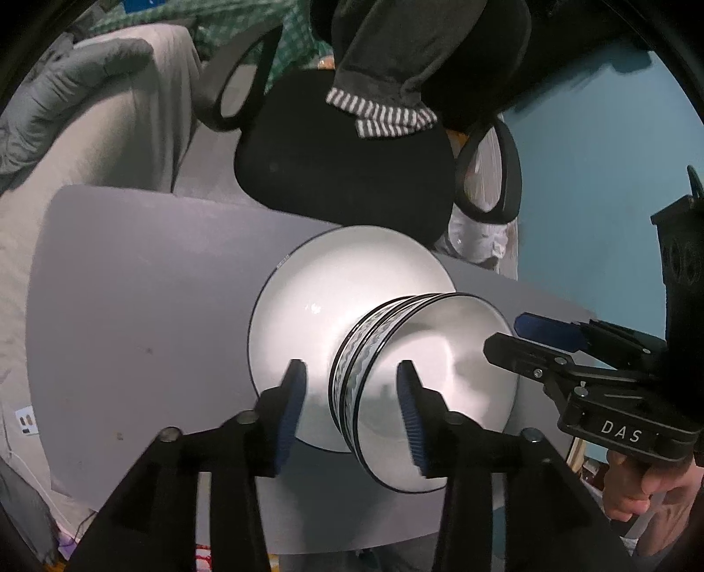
measured depth of the surface at (x=176, y=309):
14.1 cm
the surface at (x=414, y=76) depth value:
42.7 cm
the surface at (x=281, y=172) depth from viewpoint:
39.4 cm
measured distance the surface at (x=175, y=95) to the surface at (x=260, y=231):
87.0 cm
